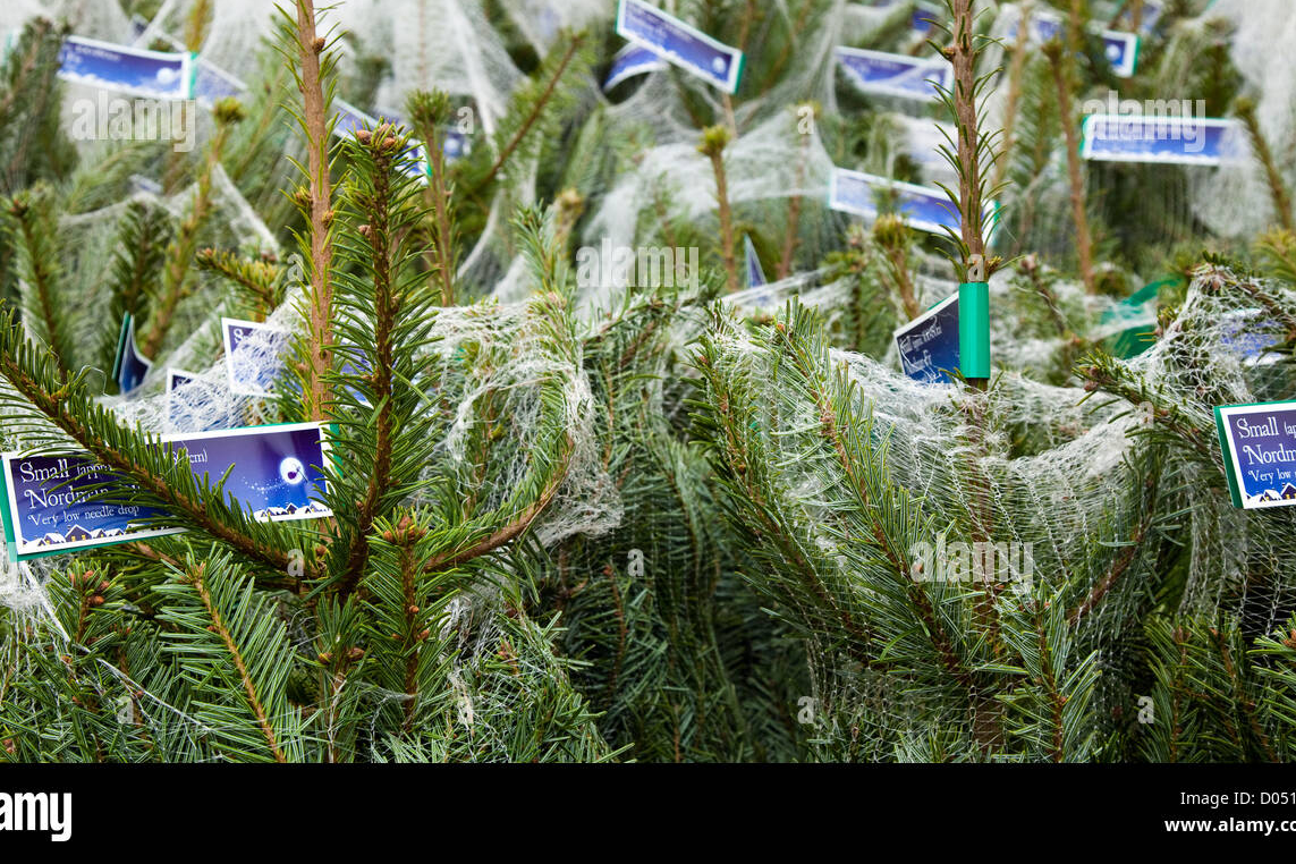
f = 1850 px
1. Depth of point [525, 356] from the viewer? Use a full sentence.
In camera coordinates, point [525, 356] has a depth of 85.8 cm.
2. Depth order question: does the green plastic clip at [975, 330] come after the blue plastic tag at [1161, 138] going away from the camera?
Nope
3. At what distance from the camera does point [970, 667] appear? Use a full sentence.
Along the camera's viewing axis, point [970, 667] is 78.7 cm out.
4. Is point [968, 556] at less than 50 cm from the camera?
Nope
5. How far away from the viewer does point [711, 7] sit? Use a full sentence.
Point [711, 7] lies at roughly 141.9 cm from the camera.
